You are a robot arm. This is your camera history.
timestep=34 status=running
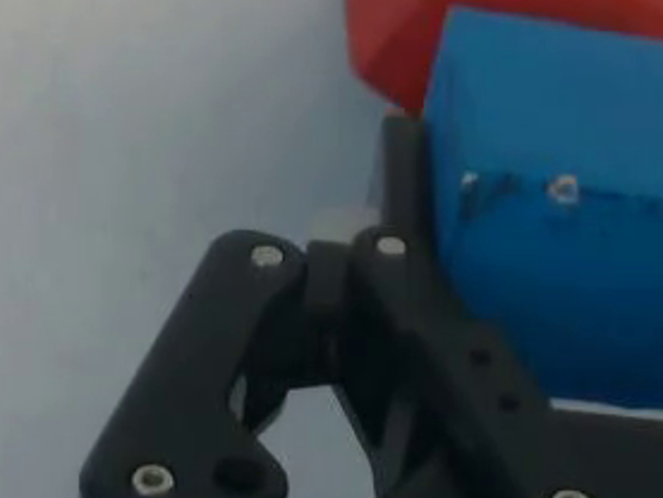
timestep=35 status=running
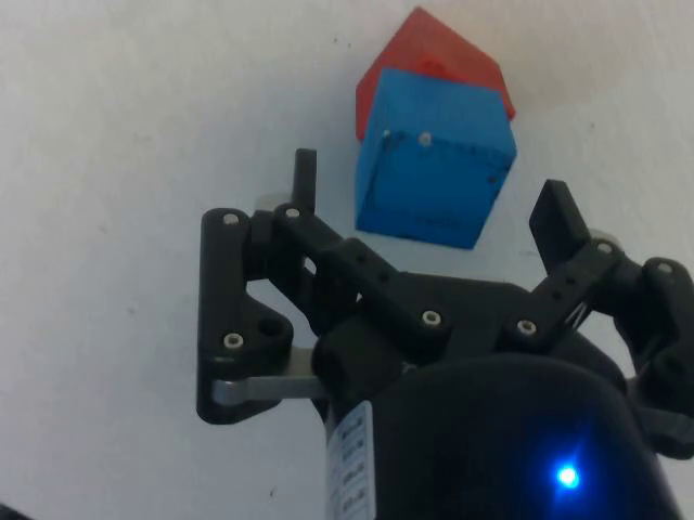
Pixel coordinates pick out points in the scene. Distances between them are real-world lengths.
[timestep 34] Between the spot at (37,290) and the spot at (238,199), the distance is 0.059 m.
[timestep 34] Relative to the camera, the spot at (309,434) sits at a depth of 0.412 m.
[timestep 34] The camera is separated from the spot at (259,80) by 0.345 m.
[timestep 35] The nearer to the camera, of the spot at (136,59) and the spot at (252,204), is the spot at (136,59).
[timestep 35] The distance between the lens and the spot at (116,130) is 0.344 m.
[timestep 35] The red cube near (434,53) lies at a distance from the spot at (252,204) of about 0.149 m.
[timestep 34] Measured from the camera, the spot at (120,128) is 0.351 m away.
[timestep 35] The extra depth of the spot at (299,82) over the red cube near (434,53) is 0.057 m.
